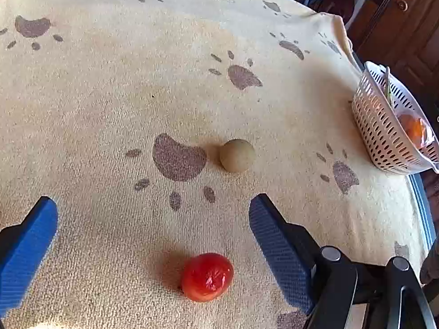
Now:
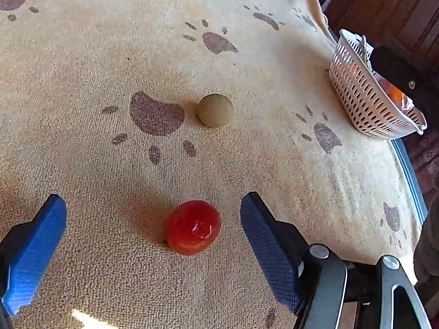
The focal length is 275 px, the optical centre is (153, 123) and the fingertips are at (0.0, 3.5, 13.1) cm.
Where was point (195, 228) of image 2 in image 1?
[208, 281]
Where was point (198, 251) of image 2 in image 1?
[210, 299]
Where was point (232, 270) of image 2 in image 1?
[240, 314]
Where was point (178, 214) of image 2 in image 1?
[194, 266]
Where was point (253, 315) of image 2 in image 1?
out of view
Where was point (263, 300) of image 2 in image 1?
out of view
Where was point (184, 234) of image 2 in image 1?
[198, 285]
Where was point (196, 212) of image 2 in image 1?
[212, 265]
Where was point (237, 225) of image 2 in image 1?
[249, 271]
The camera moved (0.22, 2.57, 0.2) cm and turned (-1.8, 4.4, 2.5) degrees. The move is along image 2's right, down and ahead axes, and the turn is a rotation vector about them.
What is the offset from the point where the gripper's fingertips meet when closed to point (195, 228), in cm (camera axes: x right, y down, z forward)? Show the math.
Same point in image 1: (208, 281)
Lens distortion: too large to triangulate
Estimated depth ~ 12.7 cm
Right of the camera ~ 2.0 cm
Down from the camera ~ 5.2 cm
Offset = (right, down, depth) - fingertips = (2.0, 5.2, 12.7) - (0.0, 3.5, 13.1) = (2.0, 1.7, -0.4) cm
Would closing now pinch that exact spot? maybe
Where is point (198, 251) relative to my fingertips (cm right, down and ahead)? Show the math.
Same point in image 1: (210, 299)
Lens distortion: too large to triangulate
Estimated depth ~ 12.9 cm
Right of the camera ~ 2.3 cm
Down from the camera ~ 6.6 cm
Offset = (right, down, depth) - fingertips = (2.3, 6.6, 12.9) - (0.0, 3.5, 13.1) = (2.3, 3.1, -0.2) cm
Would closing now pinch that exact spot? no
